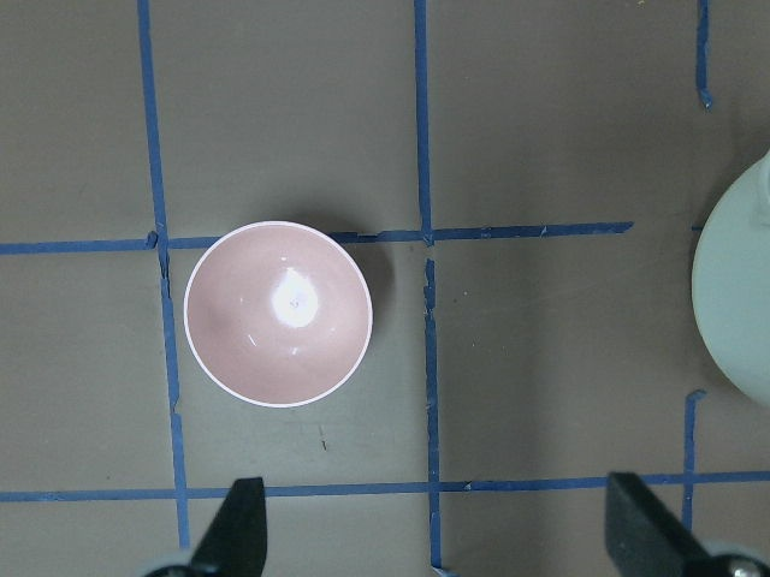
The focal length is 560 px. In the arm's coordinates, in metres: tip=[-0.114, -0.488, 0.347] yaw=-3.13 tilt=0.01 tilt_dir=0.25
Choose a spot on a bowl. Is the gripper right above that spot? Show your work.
Bowl: pixel (277, 297)
Going straight down, the gripper lands at: (406, 311)
Offset right in the picture ≈ -0.116 m
Offset up in the picture ≈ 0.015 m
Picture right, in the arm's axes = (cos(yaw), sin(yaw)) = (cos(-3.13), sin(-3.13)) = (-1.000, -0.012)
Picture up, in the arm's axes = (-sin(yaw), cos(yaw)) = (0.012, -1.000)
Move = offset right × picture right + offset up × picture up = -0.116 × (-1.000, -0.012) + 0.015 × (0.012, -1.000) = (0.116, -0.014) m
Goal = tip + move = (-0.114, -0.488) + (0.116, -0.014) = (0.002, -0.502) m
Distance to move = √(0.116² + (-0.014)²) = 0.117 m
Lined up (within 0.02 m)? 0.117 ≥ 0.02, so no
